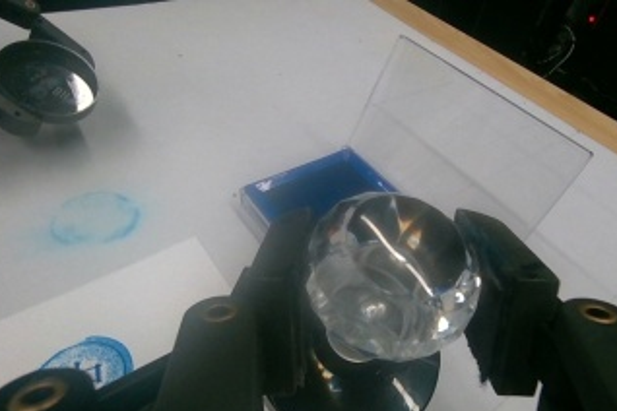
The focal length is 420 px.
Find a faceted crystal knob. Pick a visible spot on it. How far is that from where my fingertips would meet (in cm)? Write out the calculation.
Where the fingertips would meet: pixel (383, 257), depth ≈ 11.2 cm
Faceted crystal knob: pixel (392, 285), depth ≈ 8.4 cm
Ahead = object depth - fingertip depth = 8.4 - 11.2 = -2.8 cm
Right of the fingertips ≈ 0.0 cm
Down from the fingertips ≈ 0.4 cm
Straight-line distance = √(ahead² + right² + down²) = √((-2.8)² + 0.0² + 0.4²) = 2.8 cm
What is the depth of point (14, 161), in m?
0.28
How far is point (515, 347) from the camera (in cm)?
7.9
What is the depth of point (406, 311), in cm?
8.4
